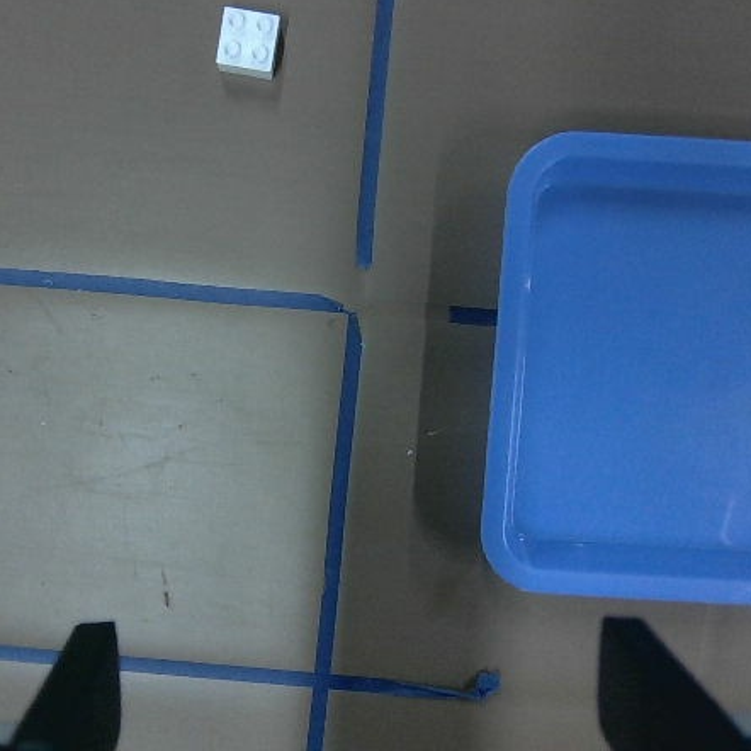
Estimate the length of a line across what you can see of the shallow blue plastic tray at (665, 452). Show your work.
Actual span ≈ 22.8 cm
Edges: (659, 597), (684, 139)
Span in pixels = sqrt((684 - 659)^2 + (597 - 139)^2) = 459 px
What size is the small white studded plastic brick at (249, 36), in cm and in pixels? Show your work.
Actual span ≈ 3.3 cm
Edges: (244, 74), (253, 10)
Span in pixels = sqrt((253 - 244)^2 + (74 - 10)^2) = 65 px
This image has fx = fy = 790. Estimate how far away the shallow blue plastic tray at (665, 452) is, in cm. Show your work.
Depth = focal length * actual span / span in pixels = 790 * 22.8 / 459 = 39.2 cm
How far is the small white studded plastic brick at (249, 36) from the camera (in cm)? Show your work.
Depth = focal length * actual span / span in pixels = 790 * 3.3 / 65 = 40.1 cm
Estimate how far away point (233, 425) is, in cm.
43.6
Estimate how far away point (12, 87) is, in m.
0.418
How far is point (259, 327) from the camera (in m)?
0.430
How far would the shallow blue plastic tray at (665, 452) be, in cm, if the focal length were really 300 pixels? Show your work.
Depth = focal length * actual span / span in pixels = 300 * 22.8 / 459 = 14.9 cm
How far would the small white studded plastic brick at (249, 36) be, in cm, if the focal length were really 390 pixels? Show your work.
Depth = focal length * actual span / span in pixels = 390 * 3.3 / 65 = 19.8 cm
